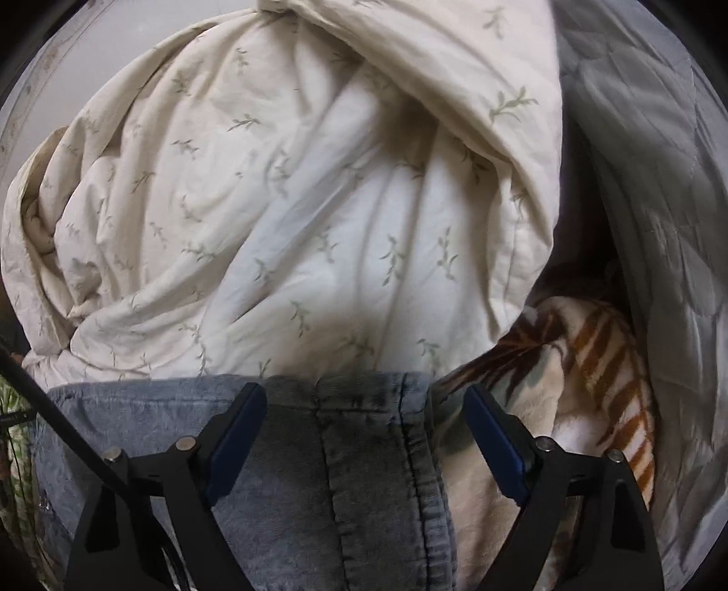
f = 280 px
Q: Depth estimate for the spot at (380, 479), please.
Options: 276 mm | 143 mm | 530 mm | 75 mm
A: 143 mm
Q: Give the depth of the spot at (282, 335) relative to the camera.
Options: 165 mm | 320 mm
A: 165 mm
Q: Looking at this photo, what's the depth of the spot at (512, 392)?
Options: 475 mm | 86 mm | 152 mm | 268 mm
A: 152 mm
Q: Compute the depth of the spot at (366, 129) in camera coordinates.
Options: 113 mm | 11 mm | 24 mm | 52 mm
A: 113 mm
Q: So how far is the spot at (512, 392) from the spot at (588, 333)?
Options: 64 mm | 29 mm | 141 mm | 309 mm
A: 64 mm
